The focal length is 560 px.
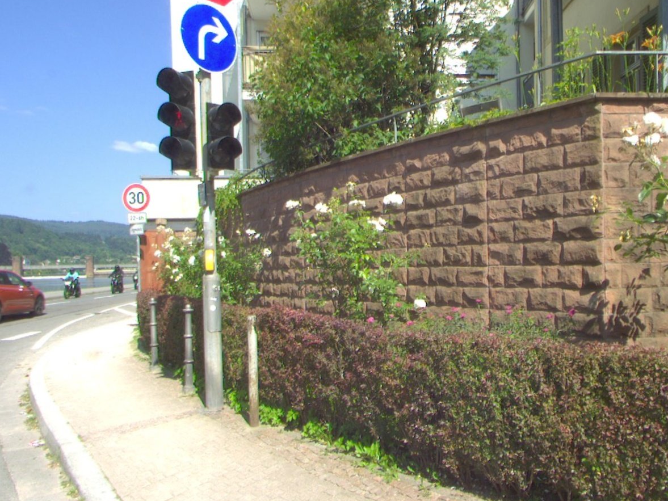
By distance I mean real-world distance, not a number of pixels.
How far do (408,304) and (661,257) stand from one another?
260cm

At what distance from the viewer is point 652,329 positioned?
156 inches

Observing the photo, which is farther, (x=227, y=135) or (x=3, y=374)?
(x=3, y=374)

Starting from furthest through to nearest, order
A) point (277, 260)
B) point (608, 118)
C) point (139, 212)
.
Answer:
1. point (139, 212)
2. point (277, 260)
3. point (608, 118)

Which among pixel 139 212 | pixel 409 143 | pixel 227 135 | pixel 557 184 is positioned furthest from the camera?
pixel 139 212

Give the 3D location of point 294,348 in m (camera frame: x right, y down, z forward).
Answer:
(-0.30, 0.73, 4.36)

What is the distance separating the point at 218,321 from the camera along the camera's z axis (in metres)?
5.21

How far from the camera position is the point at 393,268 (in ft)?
17.5

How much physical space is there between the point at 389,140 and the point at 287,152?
1.85 m

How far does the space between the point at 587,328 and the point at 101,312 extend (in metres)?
17.8

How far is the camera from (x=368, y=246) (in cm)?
493

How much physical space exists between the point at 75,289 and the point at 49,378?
2733 cm

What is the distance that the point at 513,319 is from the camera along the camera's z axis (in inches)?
181

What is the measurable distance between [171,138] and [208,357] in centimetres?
190

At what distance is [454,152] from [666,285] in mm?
2064

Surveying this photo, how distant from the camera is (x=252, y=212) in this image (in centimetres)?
885

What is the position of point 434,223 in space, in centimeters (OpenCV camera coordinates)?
(96, -25, 527)

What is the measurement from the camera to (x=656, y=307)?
3975mm

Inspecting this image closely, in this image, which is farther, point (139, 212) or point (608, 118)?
point (139, 212)

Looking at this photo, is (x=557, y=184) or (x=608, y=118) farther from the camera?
(x=557, y=184)

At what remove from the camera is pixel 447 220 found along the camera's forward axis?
16.9 ft

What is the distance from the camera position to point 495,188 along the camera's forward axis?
4.74 metres

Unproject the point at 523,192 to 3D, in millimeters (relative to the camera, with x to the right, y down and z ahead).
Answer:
(1566, -464, 4514)
